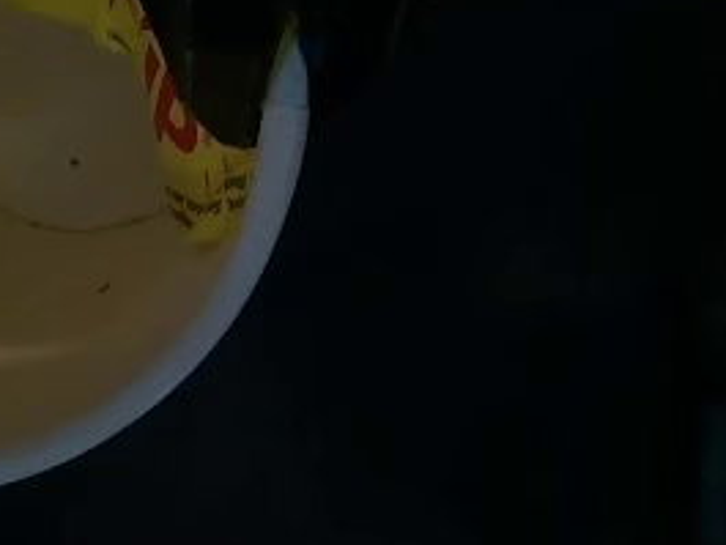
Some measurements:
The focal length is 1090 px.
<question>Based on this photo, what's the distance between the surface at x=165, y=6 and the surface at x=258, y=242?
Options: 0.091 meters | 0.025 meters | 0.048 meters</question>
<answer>0.025 meters</answer>
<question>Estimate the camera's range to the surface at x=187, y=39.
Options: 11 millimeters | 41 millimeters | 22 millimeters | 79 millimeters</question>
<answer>79 millimeters</answer>
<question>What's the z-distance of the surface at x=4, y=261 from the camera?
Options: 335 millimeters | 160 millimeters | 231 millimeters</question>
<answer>160 millimeters</answer>
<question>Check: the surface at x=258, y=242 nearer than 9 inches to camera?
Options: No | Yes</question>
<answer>Yes</answer>
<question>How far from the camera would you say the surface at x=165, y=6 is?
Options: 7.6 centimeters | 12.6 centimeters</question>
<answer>7.6 centimeters</answer>
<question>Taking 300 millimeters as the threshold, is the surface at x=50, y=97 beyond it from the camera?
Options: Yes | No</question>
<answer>No</answer>
